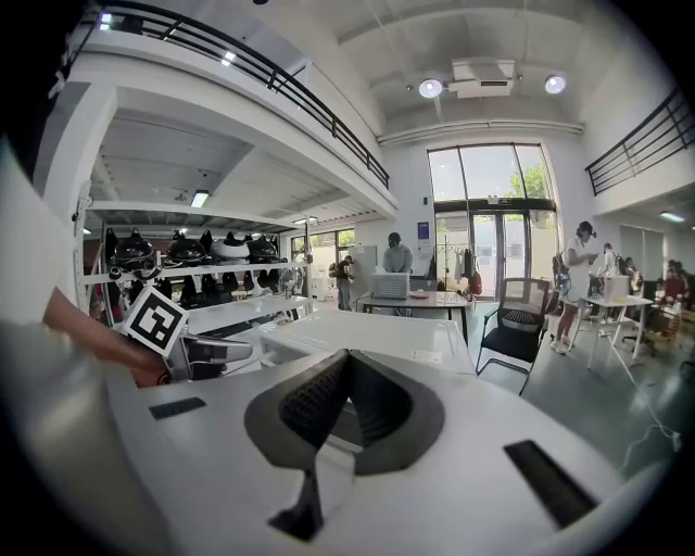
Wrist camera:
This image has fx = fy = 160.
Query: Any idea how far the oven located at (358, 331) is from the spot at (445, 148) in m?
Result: 5.97
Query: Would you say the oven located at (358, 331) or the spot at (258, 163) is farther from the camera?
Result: spot at (258, 163)
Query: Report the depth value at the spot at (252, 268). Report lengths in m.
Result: 1.29
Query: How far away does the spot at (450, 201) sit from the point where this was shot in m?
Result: 4.01
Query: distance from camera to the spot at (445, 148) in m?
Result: 3.88
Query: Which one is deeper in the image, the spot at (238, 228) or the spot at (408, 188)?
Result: spot at (408, 188)
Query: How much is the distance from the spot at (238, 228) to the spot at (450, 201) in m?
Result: 4.95
